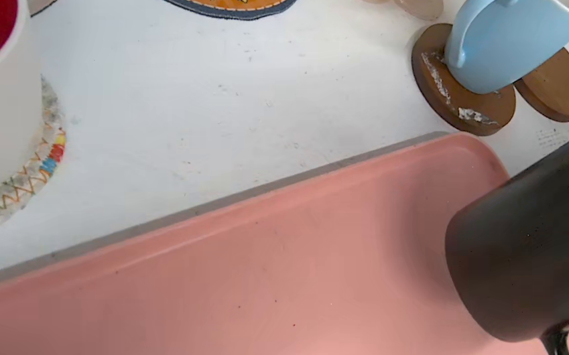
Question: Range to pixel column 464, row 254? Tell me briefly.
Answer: Maybe 0.245 metres.

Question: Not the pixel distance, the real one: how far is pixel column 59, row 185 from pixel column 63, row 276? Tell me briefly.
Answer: Approximately 0.049 metres.

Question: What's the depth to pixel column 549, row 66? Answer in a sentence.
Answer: The camera is 0.452 metres from pixel column 549, row 66.

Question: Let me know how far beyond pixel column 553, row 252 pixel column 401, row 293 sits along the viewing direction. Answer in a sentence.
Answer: It's 0.090 metres farther away.

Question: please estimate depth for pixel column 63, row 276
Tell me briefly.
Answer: Roughly 0.225 metres.

